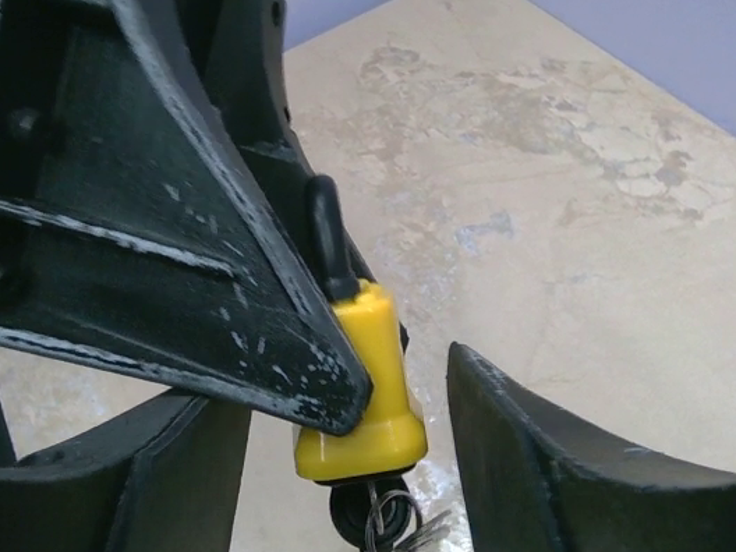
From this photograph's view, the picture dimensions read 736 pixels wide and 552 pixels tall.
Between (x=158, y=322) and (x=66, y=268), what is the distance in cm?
2.1

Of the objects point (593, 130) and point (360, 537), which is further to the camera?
point (593, 130)

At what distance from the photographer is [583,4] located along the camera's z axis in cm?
61.5

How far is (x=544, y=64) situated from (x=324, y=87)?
24.6cm

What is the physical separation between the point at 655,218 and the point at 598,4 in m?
0.26

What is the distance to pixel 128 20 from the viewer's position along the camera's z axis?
0.09 metres

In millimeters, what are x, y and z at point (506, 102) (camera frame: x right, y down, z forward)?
(147, -184, 589)

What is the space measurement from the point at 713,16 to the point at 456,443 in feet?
1.78

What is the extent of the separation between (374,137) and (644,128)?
271 millimetres

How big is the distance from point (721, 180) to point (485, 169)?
21.4cm

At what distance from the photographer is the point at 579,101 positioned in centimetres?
58.1

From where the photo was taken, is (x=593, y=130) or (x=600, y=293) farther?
(x=593, y=130)

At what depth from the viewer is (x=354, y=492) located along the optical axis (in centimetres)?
12.8

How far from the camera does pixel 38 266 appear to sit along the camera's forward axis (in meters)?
0.10

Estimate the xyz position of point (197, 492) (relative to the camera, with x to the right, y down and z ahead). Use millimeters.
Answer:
(-30, 38, 94)

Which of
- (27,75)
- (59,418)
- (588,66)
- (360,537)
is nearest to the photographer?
(27,75)

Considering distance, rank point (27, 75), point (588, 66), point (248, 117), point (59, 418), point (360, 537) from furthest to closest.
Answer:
1. point (588, 66)
2. point (59, 418)
3. point (248, 117)
4. point (360, 537)
5. point (27, 75)

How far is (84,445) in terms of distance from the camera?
0.258 ft

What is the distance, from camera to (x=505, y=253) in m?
0.49

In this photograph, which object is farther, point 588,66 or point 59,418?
point 588,66

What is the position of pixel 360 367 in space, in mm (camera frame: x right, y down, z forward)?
(-1, 17, 100)

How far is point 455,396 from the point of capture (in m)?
0.13

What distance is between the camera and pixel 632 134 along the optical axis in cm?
55.0
